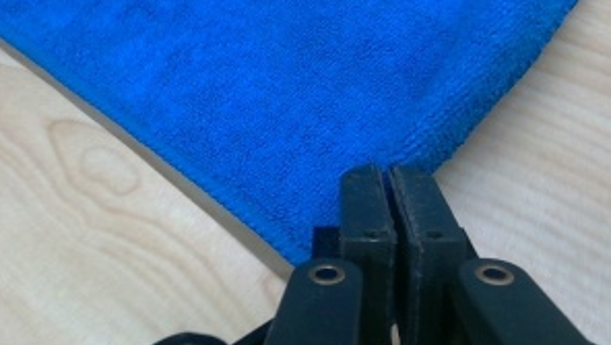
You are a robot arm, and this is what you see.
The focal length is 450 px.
Kindly provide the distance between the spot at pixel (238,108) and the spot at pixel (531,15). (in centimetres) -> ~9.7 cm.
Tell me the distance from the viewpoint to the spot at pixel (238,108). (in centimetres) -> ~15.0 cm.
Measure how far the spot at pixel (114,184) and the spot at pixel (420,288) are from each other. (in centimetres) -> ~11.4 cm.
